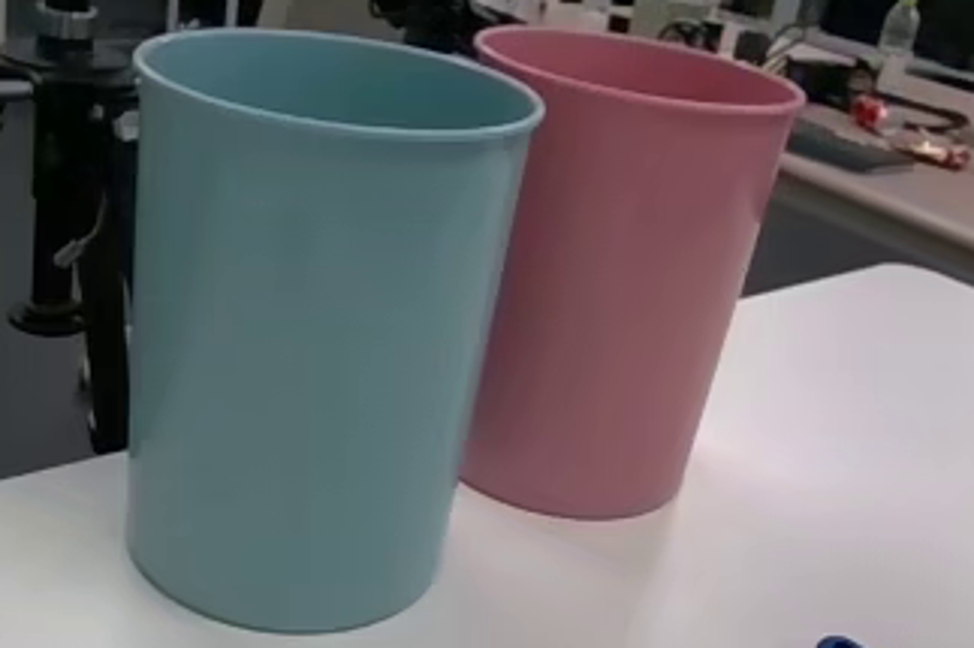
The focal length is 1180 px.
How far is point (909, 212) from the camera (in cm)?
164.4
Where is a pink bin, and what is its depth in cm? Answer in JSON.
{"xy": [619, 269], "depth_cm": 54.9}
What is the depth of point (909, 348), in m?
0.905
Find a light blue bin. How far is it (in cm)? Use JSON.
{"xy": [321, 330], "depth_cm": 43.4}
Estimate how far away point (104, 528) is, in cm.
55.1
